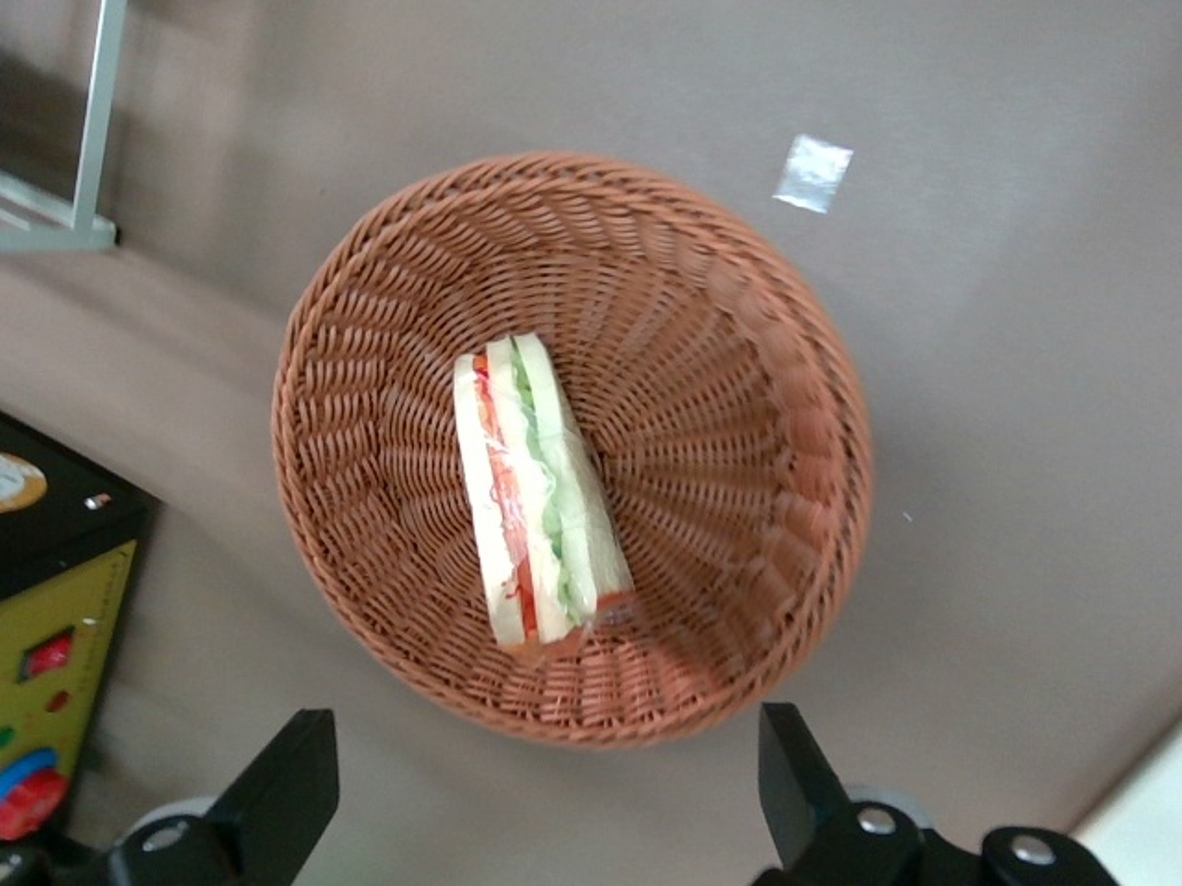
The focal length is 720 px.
Compared with the left side of the image, does the right side show more or less of the basket seen at 776,480?
(a) less
(b) more
-> b
If the image were mistakenly rotated 180 degrees, which side of centre would the basket seen at 776,480 land on, right or left?
(a) left
(b) right
-> a
